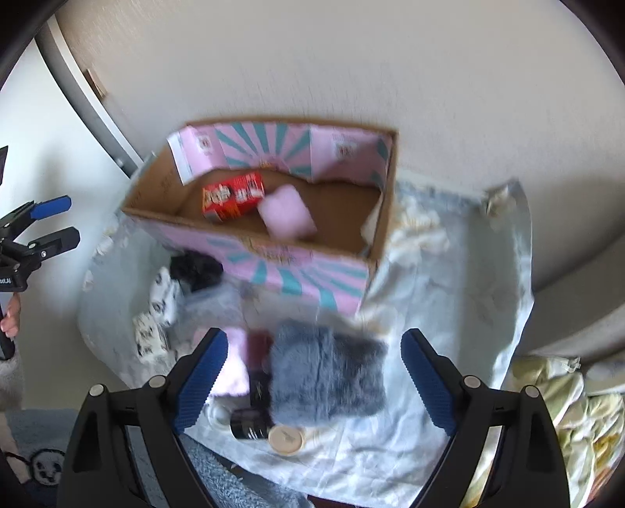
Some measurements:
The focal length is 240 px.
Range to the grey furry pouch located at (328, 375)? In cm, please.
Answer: Roughly 17.5 centimeters from the viewpoint.
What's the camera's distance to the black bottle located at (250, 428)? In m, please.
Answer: 0.176 meters from the camera.
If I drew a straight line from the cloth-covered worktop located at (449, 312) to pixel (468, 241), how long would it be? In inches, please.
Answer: I'd say 3.8 inches.
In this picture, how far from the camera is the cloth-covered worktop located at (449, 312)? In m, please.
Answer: I'd estimate 0.225 meters.
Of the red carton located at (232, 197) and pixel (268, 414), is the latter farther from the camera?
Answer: No
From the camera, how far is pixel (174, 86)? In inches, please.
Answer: Approximately 8.6 inches.
